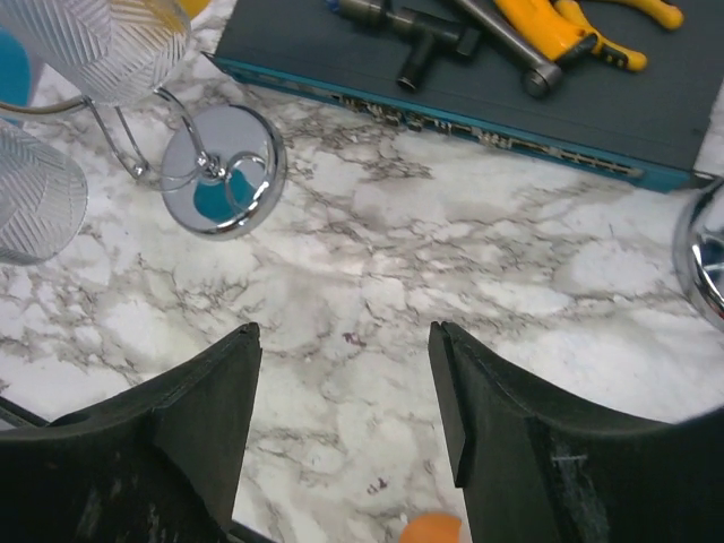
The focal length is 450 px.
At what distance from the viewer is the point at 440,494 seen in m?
0.384

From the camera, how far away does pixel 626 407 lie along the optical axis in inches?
13.86

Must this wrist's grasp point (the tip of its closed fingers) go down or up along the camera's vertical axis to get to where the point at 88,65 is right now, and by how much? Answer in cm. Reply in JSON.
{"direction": "up", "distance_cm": 10.8}

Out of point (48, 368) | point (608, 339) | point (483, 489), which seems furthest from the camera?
point (48, 368)

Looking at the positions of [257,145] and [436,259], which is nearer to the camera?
[436,259]

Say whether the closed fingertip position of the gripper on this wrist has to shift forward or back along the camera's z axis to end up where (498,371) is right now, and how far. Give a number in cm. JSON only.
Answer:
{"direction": "back", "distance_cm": 5.0}

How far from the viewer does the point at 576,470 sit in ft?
0.171

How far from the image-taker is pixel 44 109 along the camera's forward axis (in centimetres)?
29.1

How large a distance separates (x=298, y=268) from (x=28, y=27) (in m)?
0.300

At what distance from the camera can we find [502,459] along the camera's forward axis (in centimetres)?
8.1

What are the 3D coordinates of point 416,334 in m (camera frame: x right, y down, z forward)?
(0.047, 0.054, 0.406)

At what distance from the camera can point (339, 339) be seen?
1.397 ft

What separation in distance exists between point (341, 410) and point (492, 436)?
0.348 m

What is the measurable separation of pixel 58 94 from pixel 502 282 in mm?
602

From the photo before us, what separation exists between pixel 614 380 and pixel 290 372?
11.34 inches

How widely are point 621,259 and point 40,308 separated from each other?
63.9 cm

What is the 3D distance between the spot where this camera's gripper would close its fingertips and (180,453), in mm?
71

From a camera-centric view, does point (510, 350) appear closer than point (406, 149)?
Yes

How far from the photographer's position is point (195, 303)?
47.6 centimetres

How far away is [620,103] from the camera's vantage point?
0.337 meters

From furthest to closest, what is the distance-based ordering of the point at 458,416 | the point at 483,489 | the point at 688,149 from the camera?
1. the point at 688,149
2. the point at 458,416
3. the point at 483,489

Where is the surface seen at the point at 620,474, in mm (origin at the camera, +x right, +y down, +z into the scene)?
(28, 22, 48)

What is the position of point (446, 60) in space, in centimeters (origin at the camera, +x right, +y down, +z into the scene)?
(7.0, -18.5, 38.0)

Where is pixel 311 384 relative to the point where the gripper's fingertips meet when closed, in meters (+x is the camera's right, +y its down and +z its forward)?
(-0.046, 0.086, 0.280)

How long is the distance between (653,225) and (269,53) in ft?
1.252

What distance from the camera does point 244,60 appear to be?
1.444 ft

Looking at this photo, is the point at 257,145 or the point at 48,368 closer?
the point at 257,145
